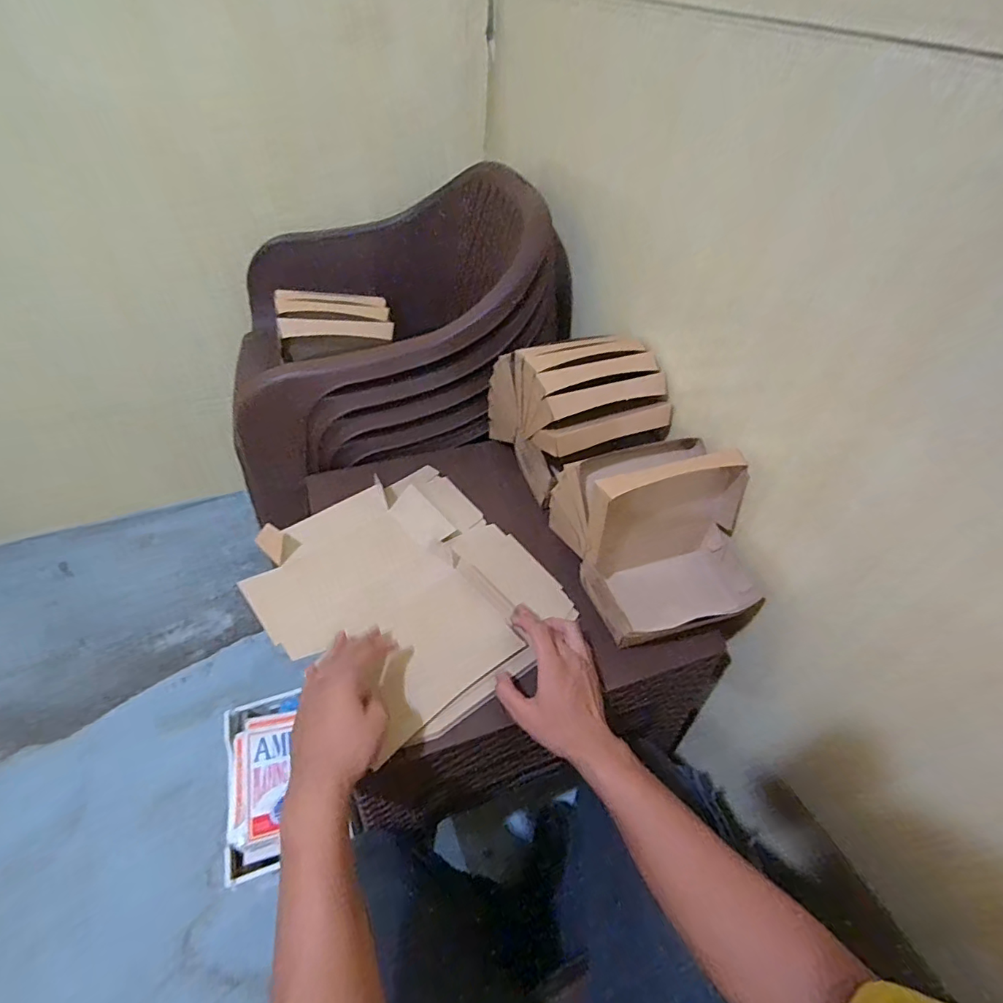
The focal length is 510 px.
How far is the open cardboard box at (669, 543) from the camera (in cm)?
61.9
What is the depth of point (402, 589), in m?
0.60
